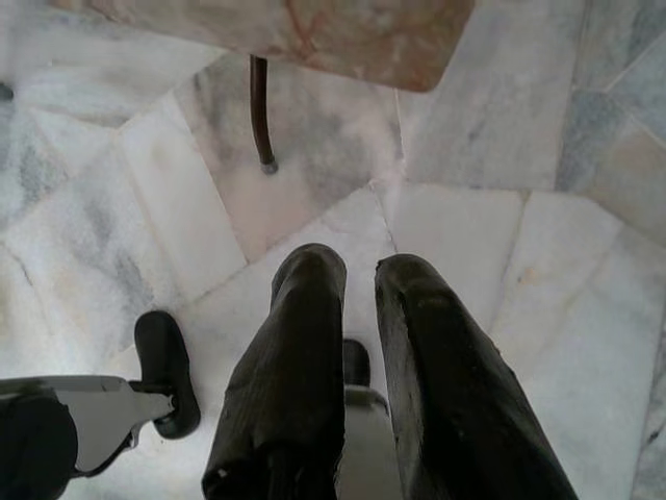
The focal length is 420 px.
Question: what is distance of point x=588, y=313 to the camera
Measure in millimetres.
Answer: 631 mm

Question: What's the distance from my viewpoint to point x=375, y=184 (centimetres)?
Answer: 65.1 cm

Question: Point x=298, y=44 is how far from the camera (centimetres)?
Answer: 39.5 cm

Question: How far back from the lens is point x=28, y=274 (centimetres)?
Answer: 67.1 cm

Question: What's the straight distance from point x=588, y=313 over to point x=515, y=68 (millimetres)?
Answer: 388 mm

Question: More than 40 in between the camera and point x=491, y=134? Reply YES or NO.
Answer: NO

